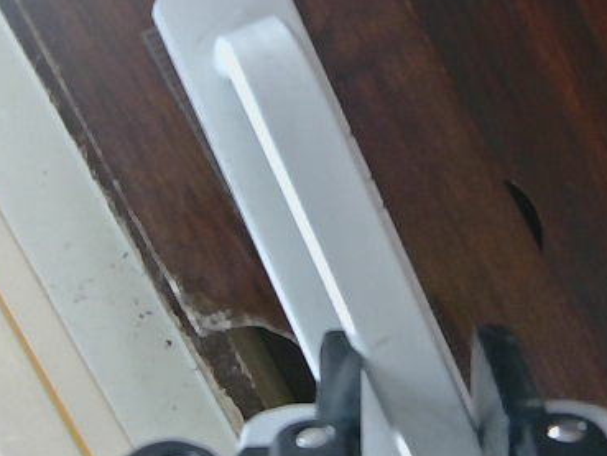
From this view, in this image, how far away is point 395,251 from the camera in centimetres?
14.2

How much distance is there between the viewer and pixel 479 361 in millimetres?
146

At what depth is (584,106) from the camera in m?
0.240

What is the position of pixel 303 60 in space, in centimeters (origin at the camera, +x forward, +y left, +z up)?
(14.0, 0.0, 3.1)

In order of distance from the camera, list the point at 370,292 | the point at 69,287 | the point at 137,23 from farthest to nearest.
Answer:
the point at 69,287 > the point at 137,23 > the point at 370,292

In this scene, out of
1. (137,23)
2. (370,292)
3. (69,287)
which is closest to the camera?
(370,292)

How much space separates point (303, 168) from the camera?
0.457 ft

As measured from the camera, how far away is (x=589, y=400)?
0.607 feet

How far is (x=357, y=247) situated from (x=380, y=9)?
0.220ft

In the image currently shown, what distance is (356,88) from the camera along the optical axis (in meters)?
0.177

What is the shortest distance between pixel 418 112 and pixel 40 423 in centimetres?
14.5

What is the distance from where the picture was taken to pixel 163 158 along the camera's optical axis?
0.178 meters

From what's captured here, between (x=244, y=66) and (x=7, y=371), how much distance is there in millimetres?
140

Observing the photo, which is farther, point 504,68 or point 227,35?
point 504,68

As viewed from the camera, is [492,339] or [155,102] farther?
[155,102]

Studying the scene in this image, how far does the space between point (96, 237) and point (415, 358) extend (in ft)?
0.409

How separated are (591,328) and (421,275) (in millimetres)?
93

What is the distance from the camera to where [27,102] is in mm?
232

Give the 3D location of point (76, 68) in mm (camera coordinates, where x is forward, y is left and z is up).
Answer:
(178, 52, 36)

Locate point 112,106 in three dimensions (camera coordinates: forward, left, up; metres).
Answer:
(0.178, 0.043, 0.028)

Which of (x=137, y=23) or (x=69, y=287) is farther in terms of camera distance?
(x=69, y=287)

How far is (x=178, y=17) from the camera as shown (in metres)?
0.154

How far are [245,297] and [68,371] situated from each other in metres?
0.083
